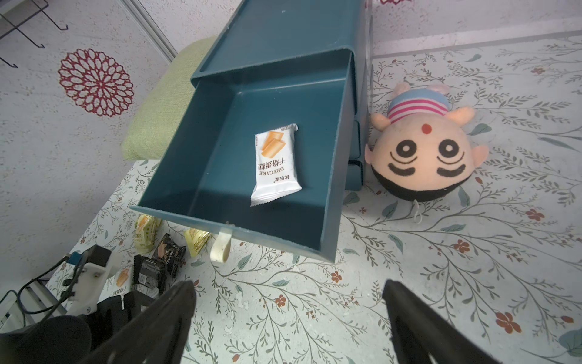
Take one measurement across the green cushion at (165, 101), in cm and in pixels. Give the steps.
True size ≈ 33.6 cm
Edge pixels: (137, 159), (196, 41)
Size in pixels = sqrt((196 - 137)^2 + (159 - 41)^2) = 132 px
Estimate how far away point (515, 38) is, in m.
0.39
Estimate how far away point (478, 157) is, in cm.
24.2
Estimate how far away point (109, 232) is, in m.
0.52
